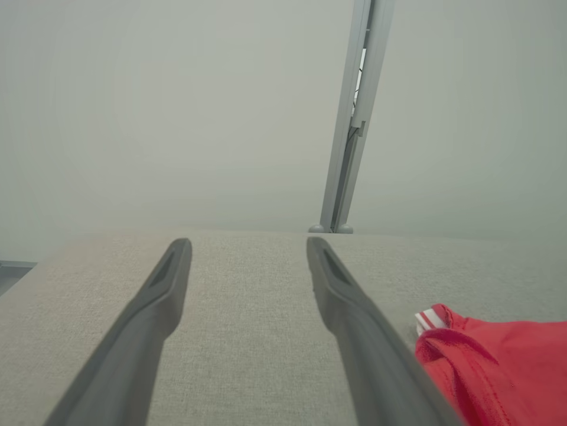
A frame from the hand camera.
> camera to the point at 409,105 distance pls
67.7 cm
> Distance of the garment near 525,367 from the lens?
20.3 cm
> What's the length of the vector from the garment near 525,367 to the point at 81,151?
86.9 cm
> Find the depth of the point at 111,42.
58.4 cm
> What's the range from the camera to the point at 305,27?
59.5 cm
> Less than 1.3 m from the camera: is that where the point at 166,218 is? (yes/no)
Yes
